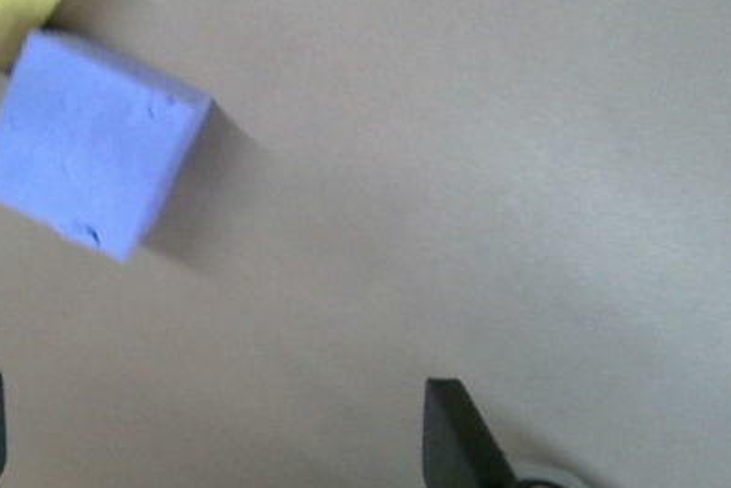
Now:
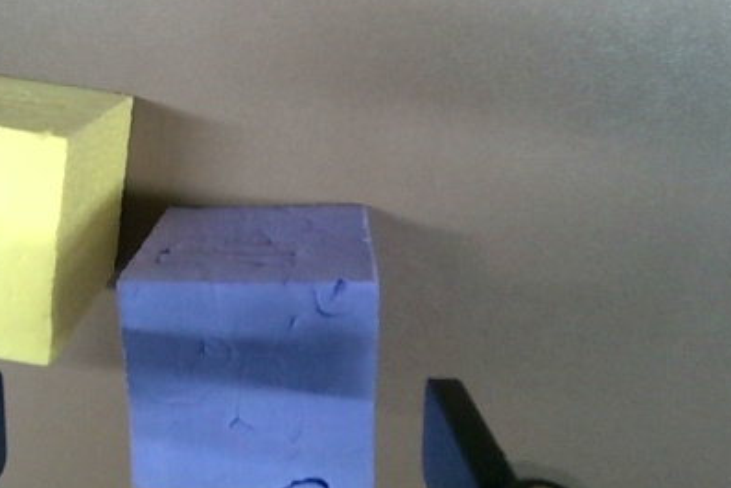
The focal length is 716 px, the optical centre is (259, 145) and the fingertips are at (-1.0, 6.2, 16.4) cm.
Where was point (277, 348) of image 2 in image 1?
[111, 127]
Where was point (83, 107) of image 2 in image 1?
out of view
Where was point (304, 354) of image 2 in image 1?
[127, 139]
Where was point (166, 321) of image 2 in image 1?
[47, 73]
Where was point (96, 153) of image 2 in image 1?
out of view
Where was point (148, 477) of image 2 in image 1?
out of view
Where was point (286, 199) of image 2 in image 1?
[161, 67]
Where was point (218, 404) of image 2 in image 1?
[54, 148]
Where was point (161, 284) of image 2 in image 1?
[56, 48]
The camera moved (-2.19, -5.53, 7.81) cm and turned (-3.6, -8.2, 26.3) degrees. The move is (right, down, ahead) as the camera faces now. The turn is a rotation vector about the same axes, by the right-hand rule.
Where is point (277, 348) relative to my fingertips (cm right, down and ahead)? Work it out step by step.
Match in image 1: (111, 127)
Lens distortion: small
Corrected for the turn = (111, 127) rotated by (3.6, 8.2, -26.3) degrees = (209, 128)
Shift in y = 128 - 348 = -220 px
Pixels from centre = 128 - 145 = -17 px
Depth = (focal length × move down - pixels from centre × move ahead) / shift = (716 × (-5.53) - (-17) × 7.81) / (-220) = (-3959.48 - (-132.77)) / (-220) = -3826.71 / (-220) = 17.4 cm
Right of the camera = (x - centre x) × depth / focal length = (277 - 259) × 17.4 / 716 = 0.4 cm
Down from the camera = (y - centre y) × depth / focal length = (348 - 145) × 17.4 / 716 = 4.9 cm
Offset = (right, down, depth) - fingertips = (0.4, 4.9, 17.4) - (-1.0, 6.2, 16.4) = (1.4, -1.3, 1.0) cm
Would the fingertips close on that exact spot? maybe
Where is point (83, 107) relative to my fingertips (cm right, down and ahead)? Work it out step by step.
Match in image 1: out of view, so can't triangulate
Depth ≈ 19.3 cm
Right of the camera = (x - centre x) × depth / focal length = (83 - 259) × 19.3 / 716 = -4.7 cm
Down from the camera = (y - centre y) × depth / focal length = (107 - 145) × 19.3 / 716 = -1.0 cm
Offset = (right, down, depth) - fingertips = (-4.7, -1.0, 19.3) - (-1.0, 6.2, 16.4) = (-3.7, -7.2, 2.9) cm
Would the fingertips close on that exact spot? no
